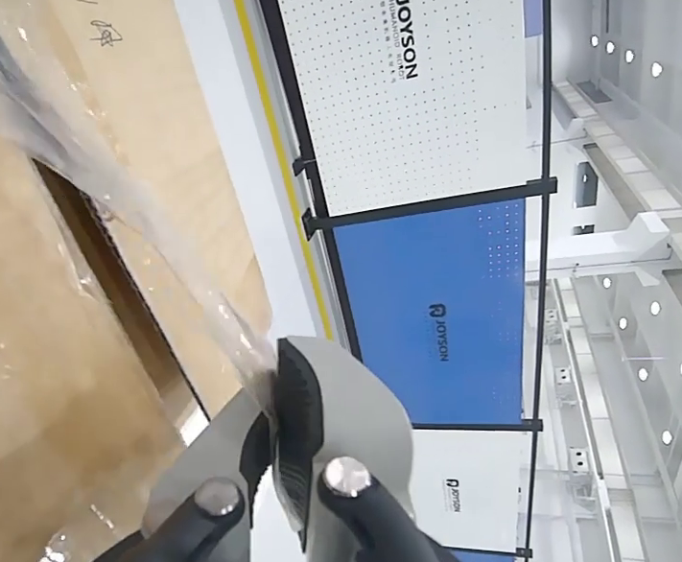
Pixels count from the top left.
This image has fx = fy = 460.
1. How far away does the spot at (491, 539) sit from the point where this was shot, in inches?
133.2in
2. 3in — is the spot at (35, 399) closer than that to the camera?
no
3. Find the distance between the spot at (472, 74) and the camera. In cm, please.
207.7cm
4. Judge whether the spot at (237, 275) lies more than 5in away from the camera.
yes
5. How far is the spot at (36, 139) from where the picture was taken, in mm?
113mm
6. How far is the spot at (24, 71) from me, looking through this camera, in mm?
112mm
